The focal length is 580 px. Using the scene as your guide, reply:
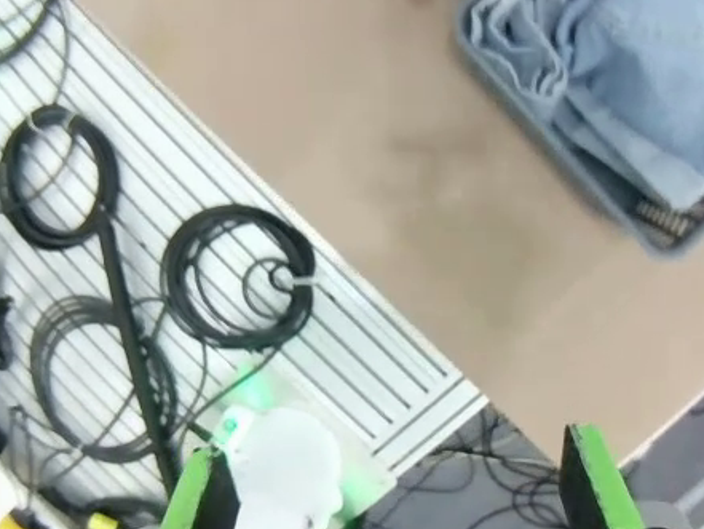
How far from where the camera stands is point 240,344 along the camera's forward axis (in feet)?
2.189

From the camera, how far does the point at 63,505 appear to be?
2.470ft

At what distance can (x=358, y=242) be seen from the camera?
19.58 inches

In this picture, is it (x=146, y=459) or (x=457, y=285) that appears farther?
(x=146, y=459)

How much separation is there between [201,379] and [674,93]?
0.596 meters

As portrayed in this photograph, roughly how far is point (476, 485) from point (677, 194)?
133.3cm

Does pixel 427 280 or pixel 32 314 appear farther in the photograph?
pixel 32 314

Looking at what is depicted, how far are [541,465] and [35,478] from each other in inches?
49.01

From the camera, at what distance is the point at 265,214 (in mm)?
639

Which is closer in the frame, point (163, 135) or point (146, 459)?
point (163, 135)

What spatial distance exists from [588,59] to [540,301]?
21.7cm

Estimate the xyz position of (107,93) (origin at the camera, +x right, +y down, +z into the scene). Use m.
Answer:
(-0.297, -0.210, 0.645)

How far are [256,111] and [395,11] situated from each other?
143 mm

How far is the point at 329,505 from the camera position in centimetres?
64.2

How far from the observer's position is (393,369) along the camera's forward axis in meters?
0.665

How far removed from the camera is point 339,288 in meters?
0.652

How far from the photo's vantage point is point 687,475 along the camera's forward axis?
1.406 meters

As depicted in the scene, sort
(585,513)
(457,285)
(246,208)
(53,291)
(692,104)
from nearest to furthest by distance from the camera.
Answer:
(585,513) < (692,104) < (457,285) < (246,208) < (53,291)

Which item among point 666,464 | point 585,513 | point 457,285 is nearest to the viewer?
point 585,513

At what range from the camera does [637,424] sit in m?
0.498

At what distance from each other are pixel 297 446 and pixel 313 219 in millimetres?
282

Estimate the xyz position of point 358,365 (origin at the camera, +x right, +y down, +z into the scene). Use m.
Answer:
(0.007, 0.116, 0.669)

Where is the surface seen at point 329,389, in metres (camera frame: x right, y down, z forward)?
(-0.028, 0.146, 0.678)
